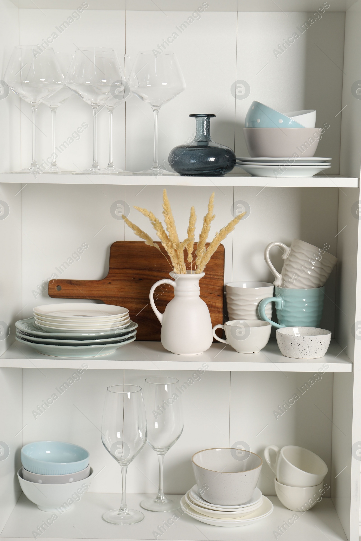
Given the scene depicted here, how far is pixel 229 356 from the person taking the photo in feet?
3.83

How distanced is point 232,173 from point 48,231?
49 centimetres

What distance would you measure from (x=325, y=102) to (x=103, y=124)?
545 mm

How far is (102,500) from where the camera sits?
133 cm

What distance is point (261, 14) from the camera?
4.16ft

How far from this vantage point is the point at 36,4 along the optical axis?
1.24 m

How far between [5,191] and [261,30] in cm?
72

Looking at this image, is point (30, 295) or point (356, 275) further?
point (30, 295)

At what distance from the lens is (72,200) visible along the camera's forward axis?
1328mm

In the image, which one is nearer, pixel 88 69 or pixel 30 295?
pixel 88 69

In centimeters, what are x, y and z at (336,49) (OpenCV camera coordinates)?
(38, -53, 127)

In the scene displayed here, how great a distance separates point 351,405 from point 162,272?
1.75ft

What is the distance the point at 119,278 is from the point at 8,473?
1.73 ft

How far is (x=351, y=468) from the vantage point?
1145 millimetres

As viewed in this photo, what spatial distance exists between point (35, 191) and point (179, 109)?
16.3 inches

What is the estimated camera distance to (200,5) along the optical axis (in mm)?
1217

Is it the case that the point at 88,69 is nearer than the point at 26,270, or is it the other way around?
the point at 88,69

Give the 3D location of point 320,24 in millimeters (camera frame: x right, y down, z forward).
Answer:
(337, -595, 1266)

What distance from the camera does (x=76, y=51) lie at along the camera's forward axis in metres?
1.13

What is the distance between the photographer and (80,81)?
3.68 ft

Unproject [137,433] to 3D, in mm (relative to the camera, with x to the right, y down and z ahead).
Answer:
(-95, 364, 1175)
